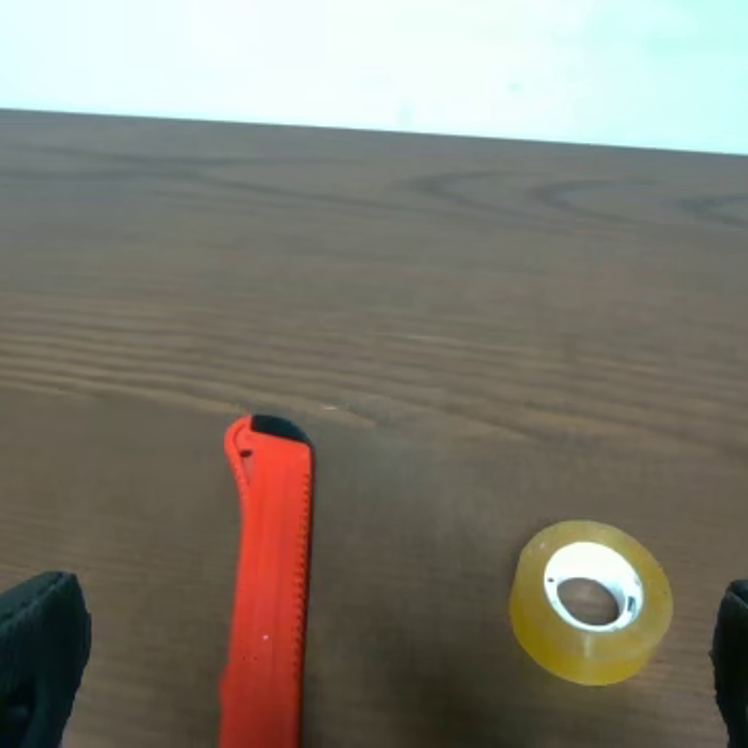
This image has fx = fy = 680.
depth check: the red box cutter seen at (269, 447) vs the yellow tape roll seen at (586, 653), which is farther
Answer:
The red box cutter.
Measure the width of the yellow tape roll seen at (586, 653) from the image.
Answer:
5.3 cm.
